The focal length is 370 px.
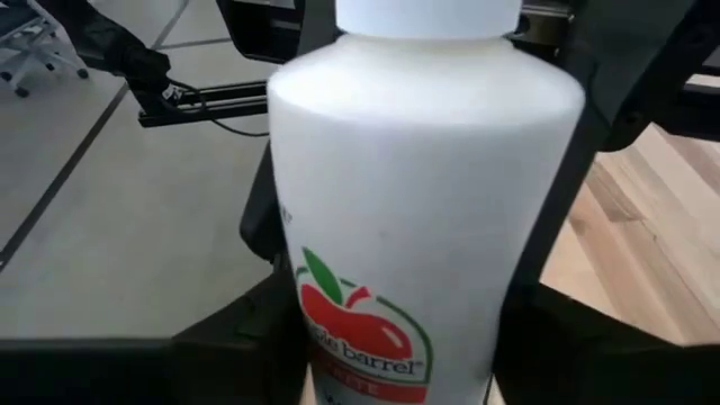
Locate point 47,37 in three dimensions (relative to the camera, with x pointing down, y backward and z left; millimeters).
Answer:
(-1289, -2785, 2405)

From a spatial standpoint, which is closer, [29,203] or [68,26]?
[68,26]

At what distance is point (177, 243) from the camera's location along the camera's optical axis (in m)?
1.556

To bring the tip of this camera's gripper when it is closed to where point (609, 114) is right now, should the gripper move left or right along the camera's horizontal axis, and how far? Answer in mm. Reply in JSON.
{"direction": "right", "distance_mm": 39}

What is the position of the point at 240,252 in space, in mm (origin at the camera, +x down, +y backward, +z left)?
(194, -1486, 488)

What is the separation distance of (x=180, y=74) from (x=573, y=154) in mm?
2989

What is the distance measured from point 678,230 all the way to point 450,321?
470mm

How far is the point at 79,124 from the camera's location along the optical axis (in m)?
2.277

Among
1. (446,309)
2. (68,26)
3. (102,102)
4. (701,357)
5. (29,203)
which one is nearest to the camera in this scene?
(701,357)

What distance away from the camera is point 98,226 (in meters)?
1.679

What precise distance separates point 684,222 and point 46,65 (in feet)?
12.631

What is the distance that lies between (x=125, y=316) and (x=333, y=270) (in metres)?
1.614

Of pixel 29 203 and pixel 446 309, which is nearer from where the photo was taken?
pixel 446 309

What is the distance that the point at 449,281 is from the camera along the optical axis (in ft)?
0.200

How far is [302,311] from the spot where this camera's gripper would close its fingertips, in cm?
3.8

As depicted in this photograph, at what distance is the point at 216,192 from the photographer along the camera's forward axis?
5.674 feet

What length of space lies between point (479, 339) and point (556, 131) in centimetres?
4.3

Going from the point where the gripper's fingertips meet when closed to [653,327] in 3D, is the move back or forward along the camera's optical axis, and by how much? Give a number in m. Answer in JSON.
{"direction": "forward", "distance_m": 0.224}

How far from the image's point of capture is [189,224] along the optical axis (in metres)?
1.615

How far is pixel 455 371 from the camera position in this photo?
2.93 inches

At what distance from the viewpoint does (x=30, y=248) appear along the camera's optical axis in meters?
1.639

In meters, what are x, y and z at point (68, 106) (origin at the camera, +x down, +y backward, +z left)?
(-0.667, -2.437, 1.971)

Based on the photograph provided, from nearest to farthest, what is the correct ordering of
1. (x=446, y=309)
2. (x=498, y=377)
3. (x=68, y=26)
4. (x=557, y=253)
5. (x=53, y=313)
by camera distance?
(x=446, y=309)
(x=498, y=377)
(x=557, y=253)
(x=68, y=26)
(x=53, y=313)

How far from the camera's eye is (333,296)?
68 millimetres

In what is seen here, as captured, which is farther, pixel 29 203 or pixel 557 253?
pixel 29 203

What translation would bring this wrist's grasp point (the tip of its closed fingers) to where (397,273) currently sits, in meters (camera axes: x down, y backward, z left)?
(-0.007, 0.049, 0.004)

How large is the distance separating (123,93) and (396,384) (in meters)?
2.996
